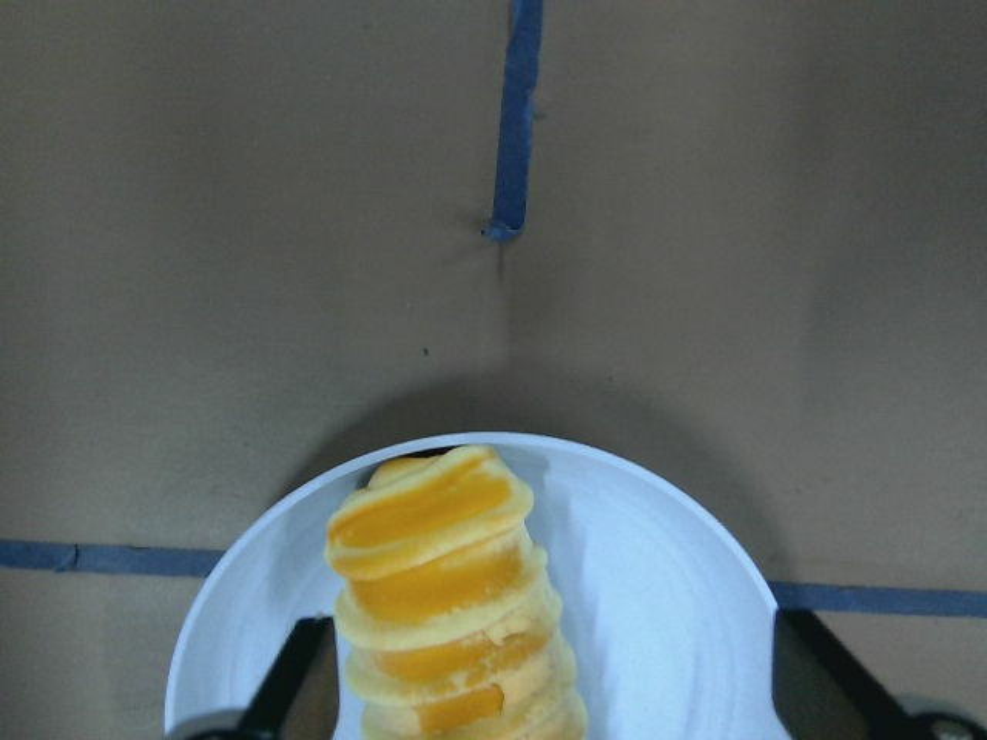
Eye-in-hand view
Is the plate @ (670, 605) to your left, gripper-wise? Reply YES or NO.
NO.
How far is it, along the gripper's heading, from the fingertips to the plate, in cm?
~8.0 centimetres.
